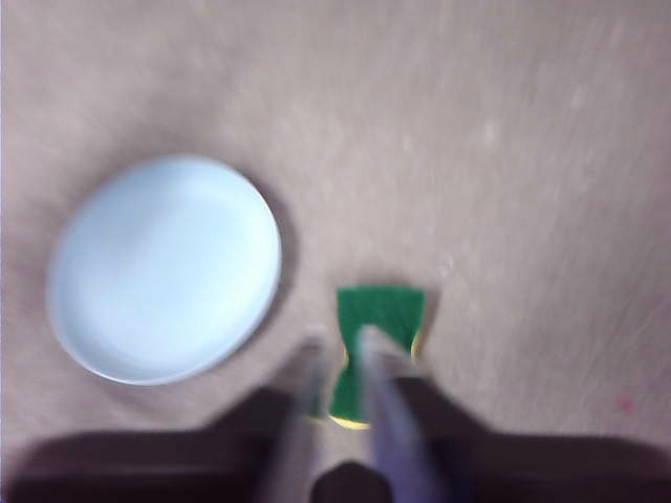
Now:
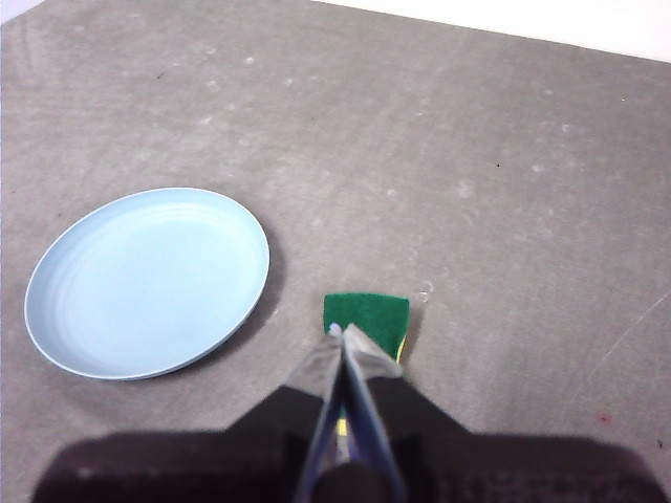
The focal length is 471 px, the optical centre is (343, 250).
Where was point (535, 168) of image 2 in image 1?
[575, 98]
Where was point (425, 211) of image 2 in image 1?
[445, 166]
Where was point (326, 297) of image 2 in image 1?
[338, 290]
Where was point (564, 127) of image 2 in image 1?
[614, 35]
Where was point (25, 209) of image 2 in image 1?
[31, 189]
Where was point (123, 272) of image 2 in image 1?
[137, 260]
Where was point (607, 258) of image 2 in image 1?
[649, 216]
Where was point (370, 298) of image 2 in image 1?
[384, 291]
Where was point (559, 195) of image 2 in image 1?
[601, 135]
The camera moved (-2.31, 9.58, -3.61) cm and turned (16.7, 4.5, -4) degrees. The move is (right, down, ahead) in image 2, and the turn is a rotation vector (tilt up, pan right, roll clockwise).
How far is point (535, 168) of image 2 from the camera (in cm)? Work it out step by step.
In image 1: (575, 98)
Lens distortion: small
Corrected for the turn = (575, 98) rotated by (-16.7, -4.5, 4) degrees = (526, 257)
Disparity in y = 257 − 168 = 89 px
Pixels from centre = 257 − 250 = 7 px
Depth = (focal length × move down − pixels from centre × move ahead) ÷ disparity = (471 × 9.58 − 7 × (-3.61)) ÷ 89 = (4512.18 − (-25.27)) ÷ 89 = 4537.45 ÷ 89 = 51.0 cm
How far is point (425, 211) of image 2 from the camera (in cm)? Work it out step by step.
In image 1: (445, 166)
Lens distortion: small
Corrected for the turn = (445, 166) rotated by (-16.7, -4.5, 4) degrees = (407, 310)
Disparity in y = 310 − 211 = 99 px
Pixels from centre = 310 − 250 = 60 px
Depth = (focal length × move down − pixels from centre × move ahead) ÷ disparity = (471 × 9.58 − 60 × (-3.61)) ÷ 99 = (4512.18 − (-216.6)) ÷ 99 = 4728.78 ÷ 99 = 47.8 cm
